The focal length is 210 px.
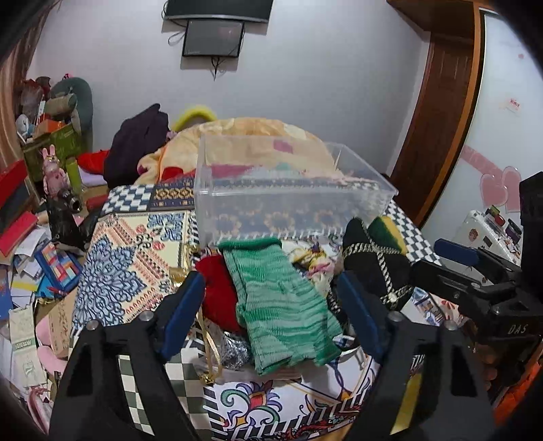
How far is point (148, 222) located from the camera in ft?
0.786

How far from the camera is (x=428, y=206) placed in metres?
1.180

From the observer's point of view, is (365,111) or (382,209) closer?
(382,209)

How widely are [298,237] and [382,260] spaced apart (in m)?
0.118

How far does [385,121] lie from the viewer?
5.952 ft

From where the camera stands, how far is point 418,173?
1793 millimetres

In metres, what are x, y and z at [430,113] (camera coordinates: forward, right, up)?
(1.494, 1.651, 1.100)

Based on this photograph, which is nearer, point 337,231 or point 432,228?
point 337,231

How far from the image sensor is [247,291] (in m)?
0.131

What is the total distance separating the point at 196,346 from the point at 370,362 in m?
0.156

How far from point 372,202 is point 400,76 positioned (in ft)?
7.434

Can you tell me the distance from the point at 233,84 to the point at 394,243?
1.541 m

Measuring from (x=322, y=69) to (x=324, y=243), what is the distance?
170.0 centimetres

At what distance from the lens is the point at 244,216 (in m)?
0.212

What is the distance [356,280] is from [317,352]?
0.063m

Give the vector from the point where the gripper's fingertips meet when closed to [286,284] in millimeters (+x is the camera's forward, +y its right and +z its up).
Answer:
(17, 11, -13)

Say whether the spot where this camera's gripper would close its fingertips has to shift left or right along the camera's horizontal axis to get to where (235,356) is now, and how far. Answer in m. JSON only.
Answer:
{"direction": "left", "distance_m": 0.025}

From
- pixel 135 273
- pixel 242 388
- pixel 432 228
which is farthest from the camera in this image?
pixel 432 228

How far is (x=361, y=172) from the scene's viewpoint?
0.316 meters

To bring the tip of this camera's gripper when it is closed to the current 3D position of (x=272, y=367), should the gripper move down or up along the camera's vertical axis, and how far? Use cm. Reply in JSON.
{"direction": "down", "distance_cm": 4.6}

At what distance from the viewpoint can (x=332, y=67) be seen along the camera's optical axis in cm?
135.2

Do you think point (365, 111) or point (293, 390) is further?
point (365, 111)

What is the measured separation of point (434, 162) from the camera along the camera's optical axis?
1562mm

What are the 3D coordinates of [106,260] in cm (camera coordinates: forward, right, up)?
(18.2, -19.2, -4.8)

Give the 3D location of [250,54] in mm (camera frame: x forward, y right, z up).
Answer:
(1163, -158, 1198)

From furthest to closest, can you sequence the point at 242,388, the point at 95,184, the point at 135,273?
1. the point at 95,184
2. the point at 135,273
3. the point at 242,388

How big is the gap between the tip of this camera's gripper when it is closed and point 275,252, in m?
0.042
